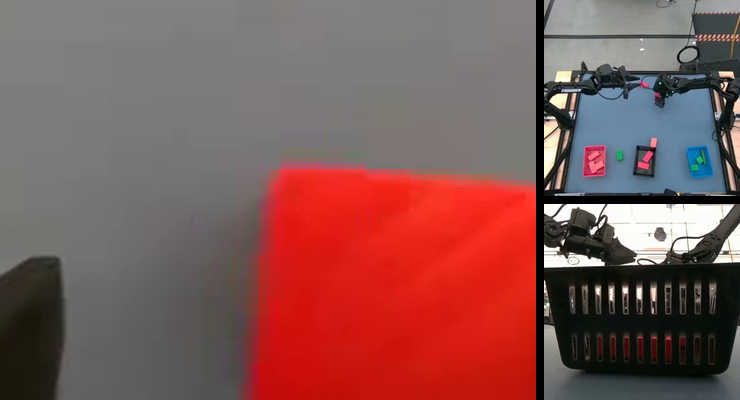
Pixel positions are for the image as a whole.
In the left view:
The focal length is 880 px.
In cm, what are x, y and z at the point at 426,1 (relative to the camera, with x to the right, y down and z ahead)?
(2.1, -2.7, 11.9)

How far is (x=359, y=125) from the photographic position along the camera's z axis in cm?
11.7

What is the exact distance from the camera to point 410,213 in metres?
0.09

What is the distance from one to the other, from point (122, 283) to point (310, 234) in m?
0.04

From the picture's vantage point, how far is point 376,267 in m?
0.09

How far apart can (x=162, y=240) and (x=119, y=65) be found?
24mm

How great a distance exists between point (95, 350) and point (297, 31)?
0.165 ft

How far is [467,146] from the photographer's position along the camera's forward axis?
0.12 m

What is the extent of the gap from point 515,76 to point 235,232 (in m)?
0.04

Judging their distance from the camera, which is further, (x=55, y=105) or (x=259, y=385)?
(x=55, y=105)

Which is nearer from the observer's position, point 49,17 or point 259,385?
point 259,385

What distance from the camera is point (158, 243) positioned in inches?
4.50

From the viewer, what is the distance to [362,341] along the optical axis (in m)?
0.08

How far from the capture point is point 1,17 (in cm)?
11.6

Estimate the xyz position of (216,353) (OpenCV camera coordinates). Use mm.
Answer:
(-7, 20, 113)

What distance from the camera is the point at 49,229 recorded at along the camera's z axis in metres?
0.11

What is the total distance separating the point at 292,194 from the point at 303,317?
0.01 m

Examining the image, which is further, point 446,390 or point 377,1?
point 377,1

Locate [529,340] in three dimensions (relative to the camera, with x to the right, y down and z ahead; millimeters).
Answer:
(24, 13, 84)

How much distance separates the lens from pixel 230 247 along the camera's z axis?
0.376ft
